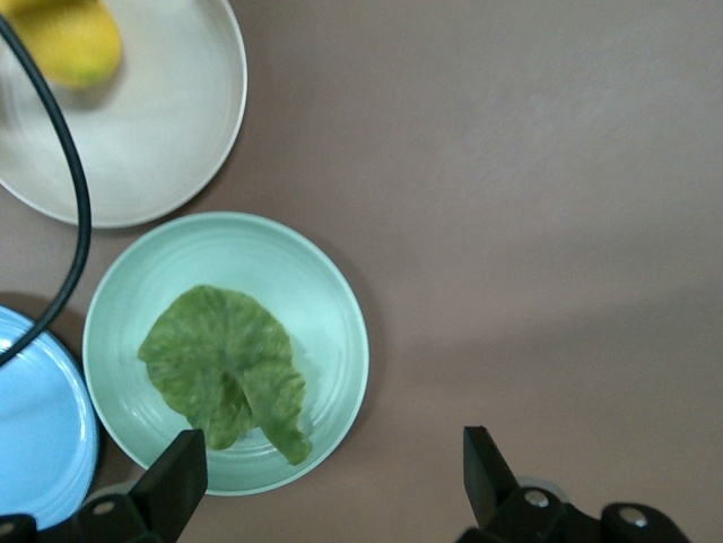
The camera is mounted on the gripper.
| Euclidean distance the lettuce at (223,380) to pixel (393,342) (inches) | 4.9 |
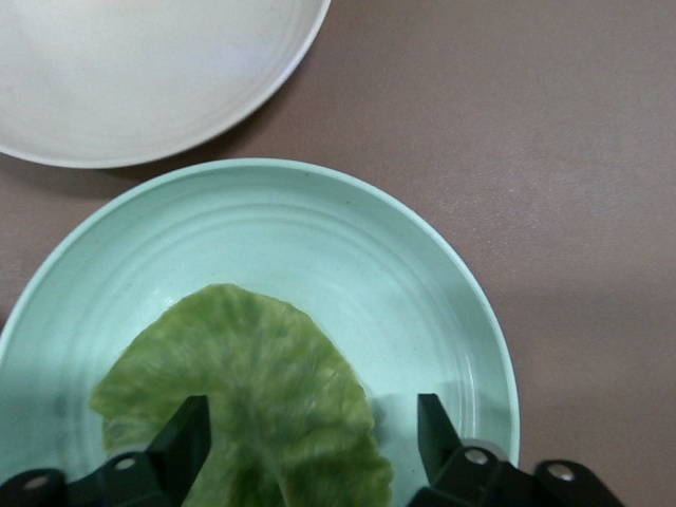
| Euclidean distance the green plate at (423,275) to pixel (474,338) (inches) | 1.3 |
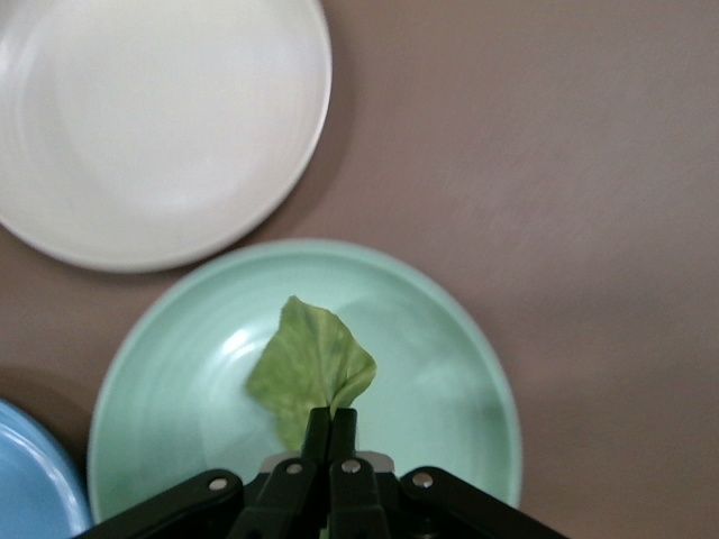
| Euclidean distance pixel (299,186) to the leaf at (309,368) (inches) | 4.5 |
